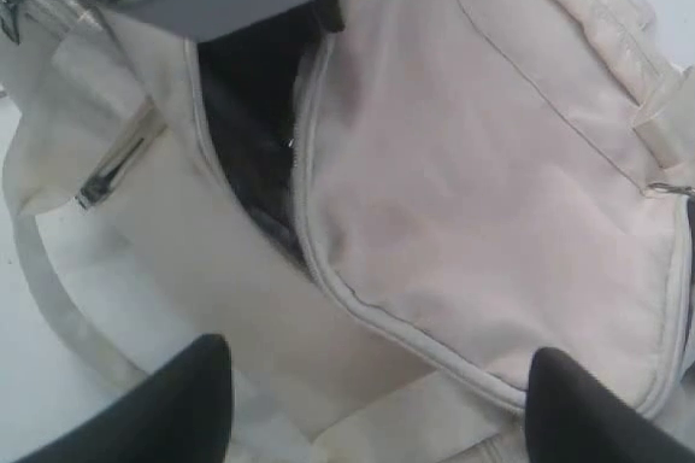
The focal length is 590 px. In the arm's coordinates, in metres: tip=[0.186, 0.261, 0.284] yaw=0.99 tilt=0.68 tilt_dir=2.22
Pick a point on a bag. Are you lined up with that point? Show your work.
Bag: pixel (518, 185)
Going straight down, the gripper lands at: (263, 391)
Offset right in the image ~ 0.147 m
Offset up in the image ~ 0.129 m
Image right, in the arm's axes = (cos(yaw), sin(yaw)) = (cos(0.99), sin(0.99)) = (0.549, 0.836)
Image up, in the arm's axes = (-sin(yaw), cos(yaw)) = (-0.836, 0.549)
Move = offset right * image right + offset up * image up = 0.147 * (0.549, 0.836) + 0.129 * (-0.836, 0.549) = (-0.027, 0.194) m
New position = tip + move = (0.186, 0.261) + (-0.027, 0.194) = (0.159, 0.455) m
Length of the move = sqrt((-0.027)**2 + 0.194**2) = 0.196 m
Lined up (within 0.02 m)? 0.196 >= 0.02, so no
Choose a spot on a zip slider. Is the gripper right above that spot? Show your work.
Zip slider: pixel (659, 187)
Going straight down, the gripper lands at: (263, 391)
Offset right in the image ~ 0.240 m
Offset up in the image ~ 0.132 m
Image right, in the arm's axes = (cos(yaw), sin(yaw)) = (cos(0.99), sin(0.99)) = (0.549, 0.836)
Image up, in the arm's axes = (-sin(yaw), cos(yaw)) = (-0.836, 0.549)
Move = offset right * image right + offset up * image up = 0.240 * (0.549, 0.836) + 0.132 * (-0.836, 0.549) = (0.021, 0.273) m
New position = tip + move = (0.186, 0.261) + (0.021, 0.273) = (0.207, 0.534) m
Length of the move = sqrt(0.021**2 + 0.273**2) = 0.274 m
Lined up (within 0.02 m)? 0.274 >= 0.02, so no
